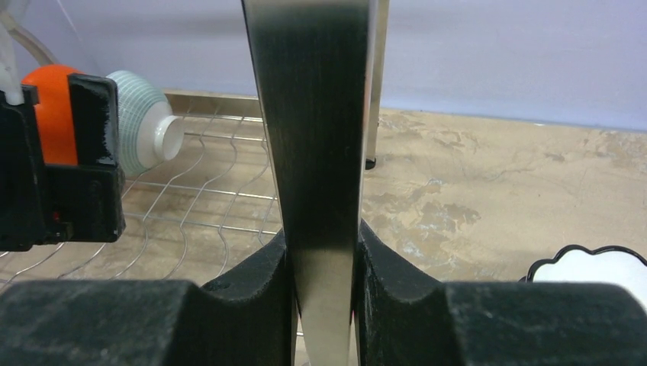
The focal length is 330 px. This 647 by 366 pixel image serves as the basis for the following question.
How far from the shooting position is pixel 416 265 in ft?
1.04

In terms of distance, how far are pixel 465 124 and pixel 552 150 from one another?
0.366 feet

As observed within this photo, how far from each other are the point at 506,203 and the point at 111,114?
0.37 meters

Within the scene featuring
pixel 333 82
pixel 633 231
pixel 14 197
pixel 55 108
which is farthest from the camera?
pixel 633 231

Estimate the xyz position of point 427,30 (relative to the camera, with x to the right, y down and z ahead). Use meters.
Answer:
(0.130, -0.210, 0.438)

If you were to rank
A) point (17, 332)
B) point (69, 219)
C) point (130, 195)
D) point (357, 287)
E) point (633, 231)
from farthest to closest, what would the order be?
1. point (130, 195)
2. point (633, 231)
3. point (69, 219)
4. point (357, 287)
5. point (17, 332)

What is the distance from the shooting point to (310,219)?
81 millimetres

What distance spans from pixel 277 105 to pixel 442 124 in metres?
0.44

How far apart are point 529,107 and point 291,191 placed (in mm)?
513

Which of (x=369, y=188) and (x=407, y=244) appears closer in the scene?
(x=407, y=244)

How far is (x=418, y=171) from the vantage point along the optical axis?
0.40m

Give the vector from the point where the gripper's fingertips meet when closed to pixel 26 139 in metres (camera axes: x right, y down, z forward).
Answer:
(-0.145, -0.039, 0.008)

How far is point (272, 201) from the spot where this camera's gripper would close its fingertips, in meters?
0.24

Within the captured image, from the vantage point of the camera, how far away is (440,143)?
0.44 metres

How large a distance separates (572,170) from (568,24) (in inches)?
6.99

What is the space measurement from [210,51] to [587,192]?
0.55 meters

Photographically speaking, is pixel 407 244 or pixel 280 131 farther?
pixel 407 244

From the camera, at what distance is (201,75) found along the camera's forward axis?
0.56 m

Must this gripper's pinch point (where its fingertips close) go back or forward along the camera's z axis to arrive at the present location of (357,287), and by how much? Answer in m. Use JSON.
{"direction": "back", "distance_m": 0.047}

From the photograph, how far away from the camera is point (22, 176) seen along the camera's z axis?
16.3 centimetres

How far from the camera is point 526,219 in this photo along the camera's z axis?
0.35m

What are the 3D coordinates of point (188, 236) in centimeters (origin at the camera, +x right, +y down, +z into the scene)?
(-14.9, 5.1, 35.0)

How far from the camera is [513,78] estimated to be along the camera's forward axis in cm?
45.5

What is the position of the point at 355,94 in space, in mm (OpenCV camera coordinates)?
(4, -16, 57)

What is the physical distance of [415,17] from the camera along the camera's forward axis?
0.43 meters

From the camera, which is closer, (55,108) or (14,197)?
(14,197)

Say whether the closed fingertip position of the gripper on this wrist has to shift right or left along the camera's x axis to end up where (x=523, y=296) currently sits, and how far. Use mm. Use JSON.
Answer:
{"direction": "right", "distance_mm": 21}
